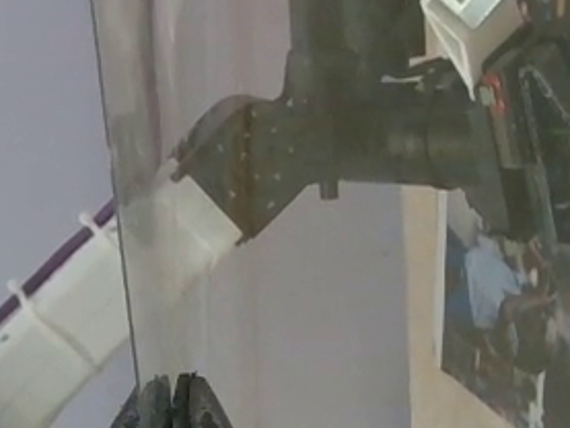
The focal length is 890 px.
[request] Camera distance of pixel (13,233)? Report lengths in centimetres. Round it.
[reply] roughly 82 centimetres
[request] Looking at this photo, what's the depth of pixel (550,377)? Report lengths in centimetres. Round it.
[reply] roughly 59 centimetres
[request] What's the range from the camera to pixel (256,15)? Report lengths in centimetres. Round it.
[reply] roughly 78 centimetres
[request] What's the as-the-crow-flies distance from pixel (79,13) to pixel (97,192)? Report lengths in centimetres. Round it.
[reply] roughly 17 centimetres
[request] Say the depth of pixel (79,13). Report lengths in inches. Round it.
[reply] roughly 33 inches
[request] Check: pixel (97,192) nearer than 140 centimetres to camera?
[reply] yes
